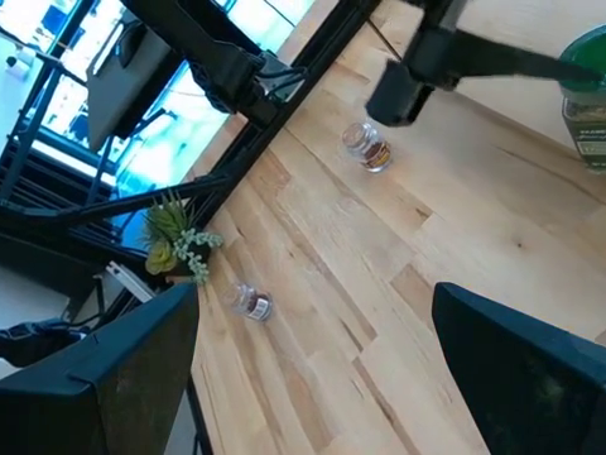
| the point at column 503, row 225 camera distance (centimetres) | 38.9 |
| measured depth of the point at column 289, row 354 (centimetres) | 49.6 |
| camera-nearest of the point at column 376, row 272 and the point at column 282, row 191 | point at column 376, row 272 |
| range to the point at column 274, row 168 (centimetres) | 66.9 |
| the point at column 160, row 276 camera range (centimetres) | 73.1 |
